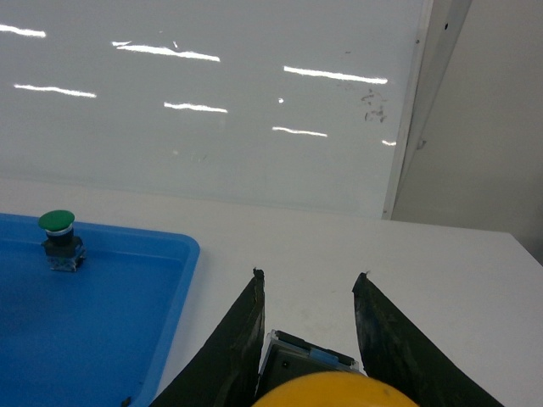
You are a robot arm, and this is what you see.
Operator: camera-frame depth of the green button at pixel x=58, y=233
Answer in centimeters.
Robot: 40.9 cm
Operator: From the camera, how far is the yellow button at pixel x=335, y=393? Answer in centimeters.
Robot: 5.9 cm
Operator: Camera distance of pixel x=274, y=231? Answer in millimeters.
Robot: 587 mm
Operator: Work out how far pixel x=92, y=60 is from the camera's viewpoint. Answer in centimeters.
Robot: 57.5 cm
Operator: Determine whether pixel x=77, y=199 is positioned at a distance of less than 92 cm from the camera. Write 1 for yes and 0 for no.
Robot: 1
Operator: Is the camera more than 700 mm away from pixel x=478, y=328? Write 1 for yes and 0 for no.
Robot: 0
